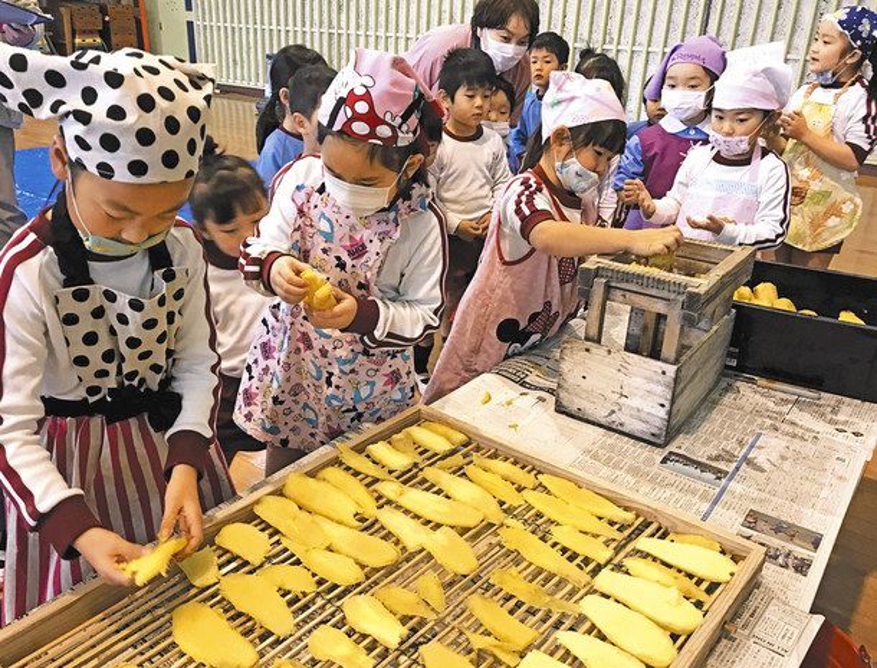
Of the blue face mask @ (107, 242) and the wooden crate @ (639, 385), which lies nearer to the camera?
Answer: The blue face mask.
Find the distance between the yellow sweet potato slice @ (651, 601) and the camera.
Answer: About 1.33 metres.
